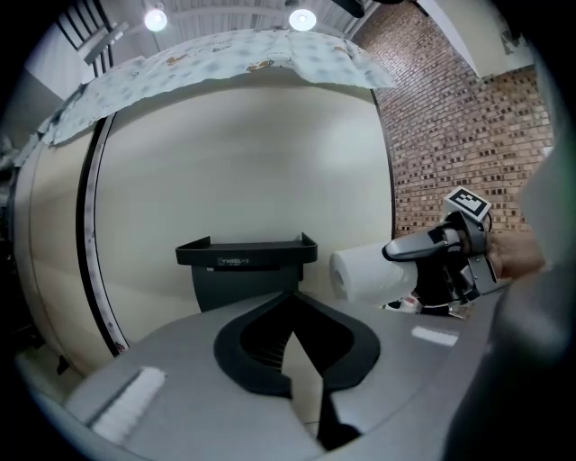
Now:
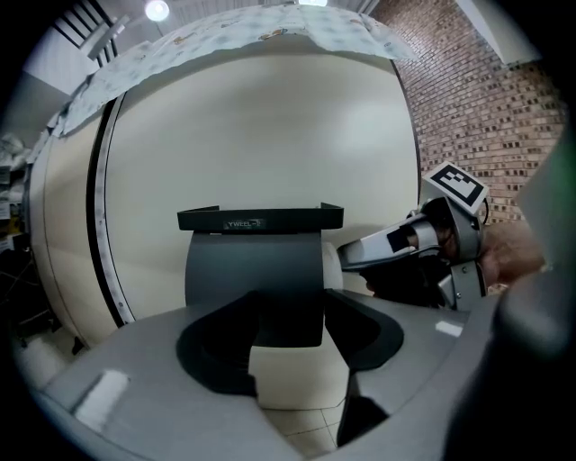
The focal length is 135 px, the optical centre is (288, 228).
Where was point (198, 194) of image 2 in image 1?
[188, 221]
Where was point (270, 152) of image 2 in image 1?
[255, 182]
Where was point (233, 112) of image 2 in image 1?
[219, 140]
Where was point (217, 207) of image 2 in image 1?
[208, 239]
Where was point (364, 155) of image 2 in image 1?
[342, 180]
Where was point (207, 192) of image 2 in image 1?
[197, 219]
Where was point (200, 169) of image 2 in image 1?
[189, 197]
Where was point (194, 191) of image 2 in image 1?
[184, 218]
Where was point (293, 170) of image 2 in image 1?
[277, 199]
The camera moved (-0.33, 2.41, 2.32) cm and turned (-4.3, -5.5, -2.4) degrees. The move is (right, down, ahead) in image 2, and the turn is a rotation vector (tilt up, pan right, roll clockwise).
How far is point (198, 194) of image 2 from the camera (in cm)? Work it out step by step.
In image 1: (188, 221)
Lens distortion: too large to triangulate
Estimated depth ≈ 21.9 cm
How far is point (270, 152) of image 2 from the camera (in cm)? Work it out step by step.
In image 1: (255, 182)
Lens distortion: too large to triangulate
Estimated depth ≈ 20.8 cm
